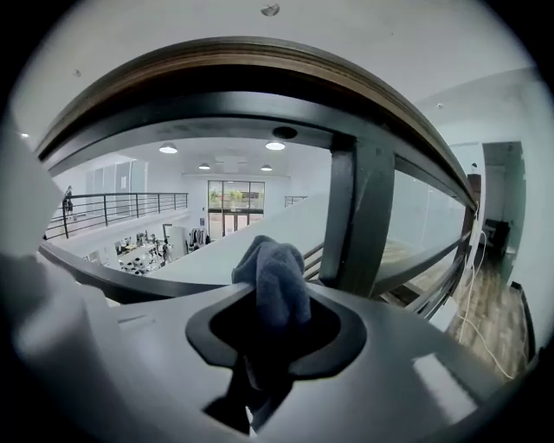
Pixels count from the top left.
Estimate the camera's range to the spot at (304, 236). ~68.1 inches
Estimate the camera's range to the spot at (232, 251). ~63.0 inches
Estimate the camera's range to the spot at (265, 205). ~307.3 inches
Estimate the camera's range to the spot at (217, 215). ~294.8 inches
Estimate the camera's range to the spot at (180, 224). ~269.5 inches
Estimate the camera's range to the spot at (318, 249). ~69.1 inches
